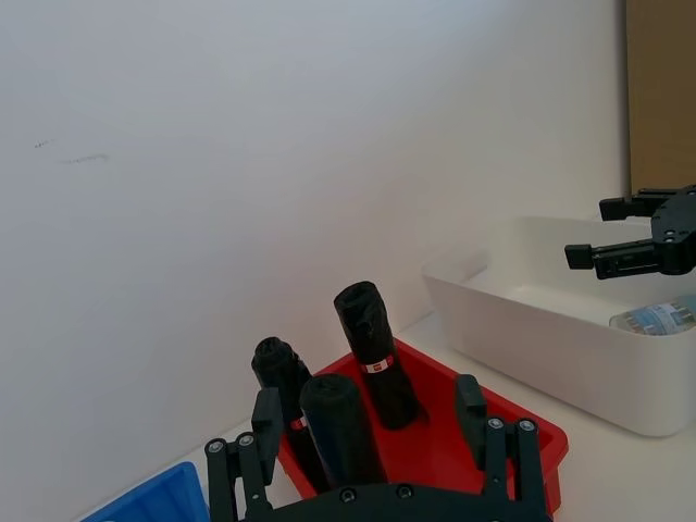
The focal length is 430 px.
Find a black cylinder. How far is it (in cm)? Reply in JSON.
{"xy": [361, 309], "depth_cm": 39.4}
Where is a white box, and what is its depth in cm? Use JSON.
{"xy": [530, 315], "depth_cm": 39.9}
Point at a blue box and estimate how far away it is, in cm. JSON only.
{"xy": [170, 497], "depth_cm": 39.0}
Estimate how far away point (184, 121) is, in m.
0.449
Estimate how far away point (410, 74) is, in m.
0.571
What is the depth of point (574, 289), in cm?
56.5
